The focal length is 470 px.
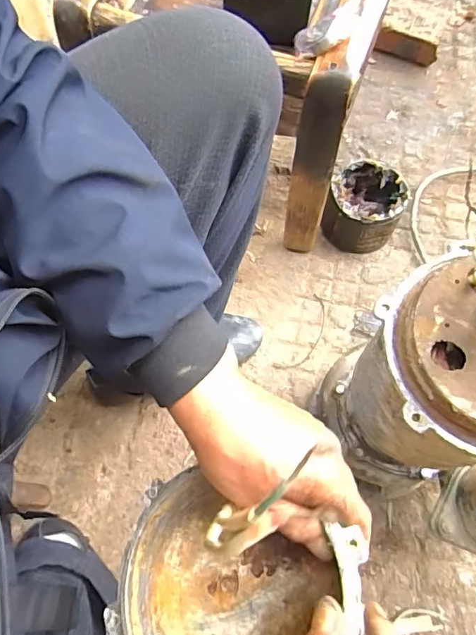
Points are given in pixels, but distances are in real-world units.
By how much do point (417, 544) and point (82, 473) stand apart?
46.4 cm

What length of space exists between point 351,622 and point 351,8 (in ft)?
1.984

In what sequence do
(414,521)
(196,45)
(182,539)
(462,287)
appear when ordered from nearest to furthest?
1. (196,45)
2. (462,287)
3. (182,539)
4. (414,521)

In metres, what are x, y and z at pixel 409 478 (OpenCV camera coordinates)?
(0.196, 0.184, 0.552)

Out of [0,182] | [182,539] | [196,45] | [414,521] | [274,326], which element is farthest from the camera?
[274,326]

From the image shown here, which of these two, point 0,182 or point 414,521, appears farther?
point 414,521

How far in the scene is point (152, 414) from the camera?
2.278 ft

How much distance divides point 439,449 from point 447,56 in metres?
0.927

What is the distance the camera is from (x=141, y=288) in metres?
0.266

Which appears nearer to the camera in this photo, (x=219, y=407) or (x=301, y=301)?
(x=219, y=407)

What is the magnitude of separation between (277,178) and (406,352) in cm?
59.7

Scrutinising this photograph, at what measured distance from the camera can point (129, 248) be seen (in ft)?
0.868

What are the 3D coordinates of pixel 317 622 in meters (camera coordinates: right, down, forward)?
(0.045, 0.175, 0.274)

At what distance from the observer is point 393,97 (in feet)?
3.099

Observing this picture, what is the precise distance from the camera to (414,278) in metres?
0.383

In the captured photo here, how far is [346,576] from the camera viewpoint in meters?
0.291

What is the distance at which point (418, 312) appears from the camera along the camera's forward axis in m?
0.351

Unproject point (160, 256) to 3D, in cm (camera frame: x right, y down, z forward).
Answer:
(-4.6, -3.6, 27.5)

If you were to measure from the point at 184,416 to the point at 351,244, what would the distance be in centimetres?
57.0

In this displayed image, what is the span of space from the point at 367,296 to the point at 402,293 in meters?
0.403

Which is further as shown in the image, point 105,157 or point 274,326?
point 274,326

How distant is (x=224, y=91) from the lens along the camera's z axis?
320 mm

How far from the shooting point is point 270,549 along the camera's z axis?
378mm
